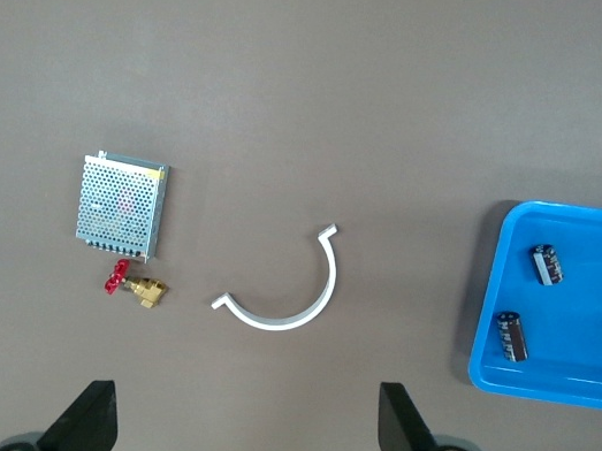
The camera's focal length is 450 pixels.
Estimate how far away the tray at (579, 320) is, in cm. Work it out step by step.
Actual size ≈ 26.3 cm
Edge pixels: (552, 400), (579, 207)
Size in pixels = sqrt((579 - 552)^2 + (400 - 207)^2) = 195 px
Distance = focal length * actual size / size in pixels = 450 * 26.3 / 195 = 60.7 cm
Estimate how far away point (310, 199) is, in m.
0.596
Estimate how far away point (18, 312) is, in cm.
65.2
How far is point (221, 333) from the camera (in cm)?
63.9
